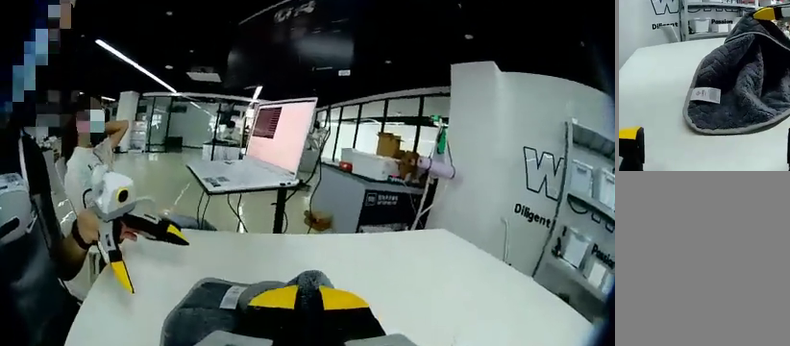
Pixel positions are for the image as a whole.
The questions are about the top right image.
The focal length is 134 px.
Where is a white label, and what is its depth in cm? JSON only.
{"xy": [707, 95], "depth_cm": 21.2}
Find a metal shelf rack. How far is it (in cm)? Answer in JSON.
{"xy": [712, 4], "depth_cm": 208.4}
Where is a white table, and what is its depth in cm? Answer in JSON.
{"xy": [649, 86], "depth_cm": 30.2}
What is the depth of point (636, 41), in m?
2.145
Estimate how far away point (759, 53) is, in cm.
24.3
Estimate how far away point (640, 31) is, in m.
2.168
